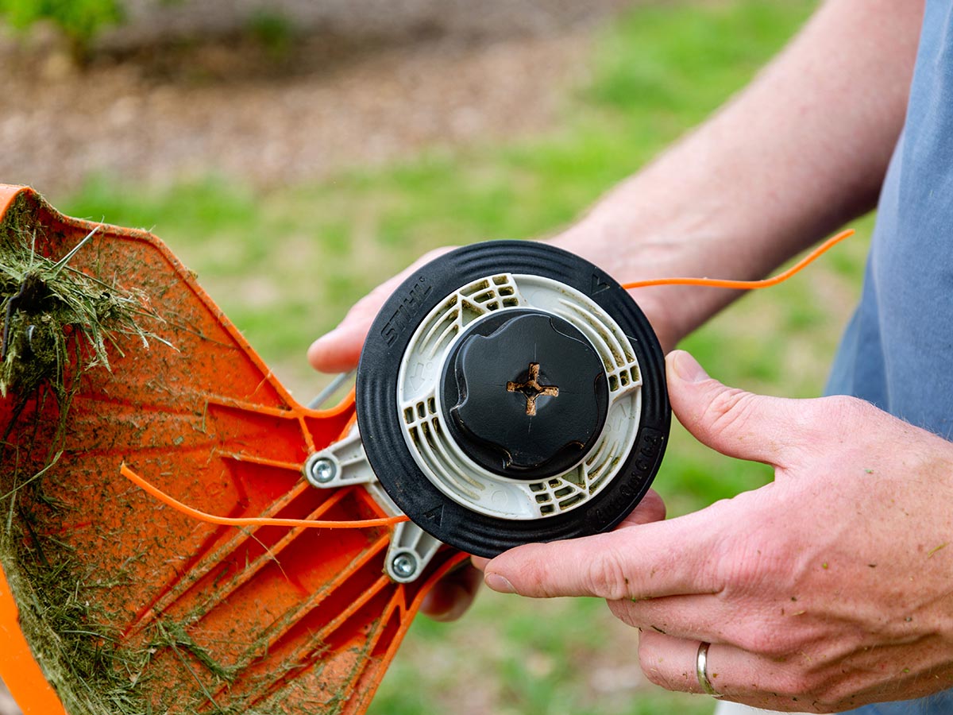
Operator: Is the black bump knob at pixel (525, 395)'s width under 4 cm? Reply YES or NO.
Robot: NO
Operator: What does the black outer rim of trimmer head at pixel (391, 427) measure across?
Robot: Probably around 12.6 cm.
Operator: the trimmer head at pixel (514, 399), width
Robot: It measures about 12.3 cm.
